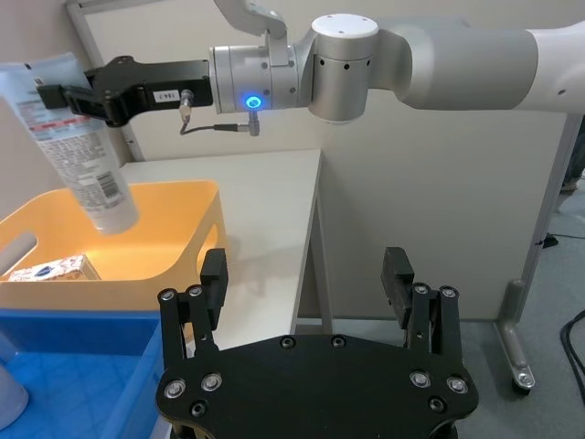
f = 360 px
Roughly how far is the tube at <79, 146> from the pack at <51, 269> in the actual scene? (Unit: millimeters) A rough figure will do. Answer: about 147 millimetres
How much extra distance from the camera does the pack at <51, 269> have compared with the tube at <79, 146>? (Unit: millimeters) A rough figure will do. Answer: about 56 millimetres
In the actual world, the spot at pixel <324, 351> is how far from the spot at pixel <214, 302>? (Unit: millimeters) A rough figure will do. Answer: about 58 millimetres
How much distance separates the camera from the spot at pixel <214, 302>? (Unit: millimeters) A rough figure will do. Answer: about 155 millimetres
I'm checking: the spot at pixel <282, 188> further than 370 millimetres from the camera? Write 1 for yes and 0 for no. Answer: 1
